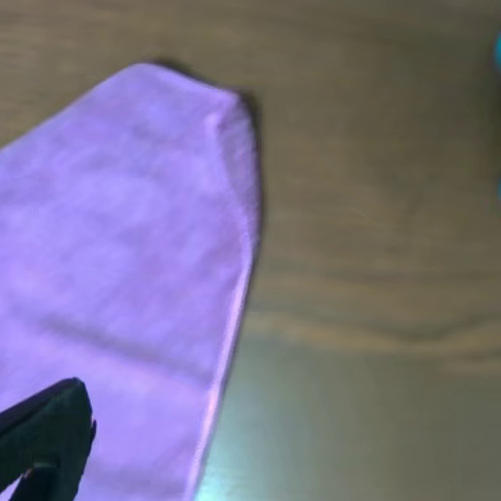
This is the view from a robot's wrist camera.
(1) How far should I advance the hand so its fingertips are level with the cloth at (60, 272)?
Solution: Around 6.5 in.
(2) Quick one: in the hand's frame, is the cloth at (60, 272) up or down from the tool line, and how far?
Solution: 2.1 in down.
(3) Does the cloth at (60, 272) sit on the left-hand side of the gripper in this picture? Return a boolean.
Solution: True
